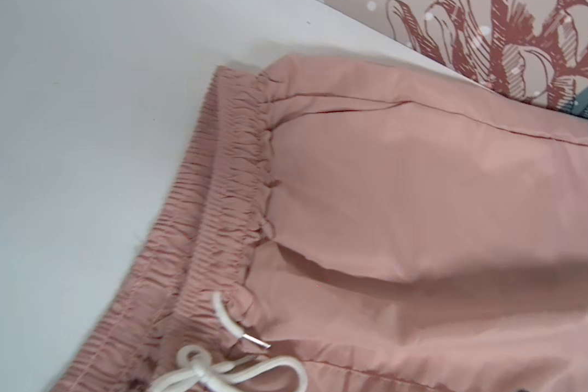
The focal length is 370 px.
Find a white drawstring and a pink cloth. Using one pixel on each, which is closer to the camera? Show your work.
White drawstring: pixel (194, 369), depth: about 20.7 cm
Pink cloth: pixel (446, 239), depth: about 31.2 cm
Compare the depths: 20.7 < 31.2
Closer: white drawstring
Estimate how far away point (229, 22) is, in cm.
31.4
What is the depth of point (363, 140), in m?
0.315
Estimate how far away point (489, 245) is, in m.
0.323
